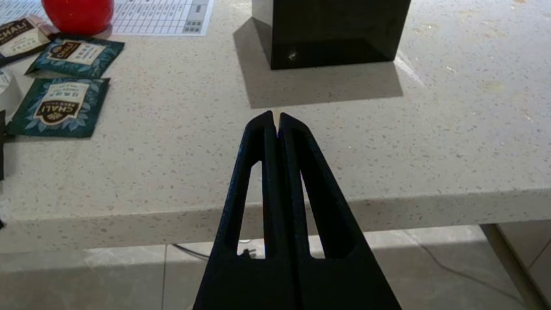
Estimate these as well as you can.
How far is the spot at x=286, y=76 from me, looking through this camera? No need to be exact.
~43 centimetres

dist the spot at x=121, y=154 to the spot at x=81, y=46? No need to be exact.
~18 centimetres

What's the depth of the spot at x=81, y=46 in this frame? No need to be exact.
~44 centimetres

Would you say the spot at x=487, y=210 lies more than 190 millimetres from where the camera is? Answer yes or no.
yes

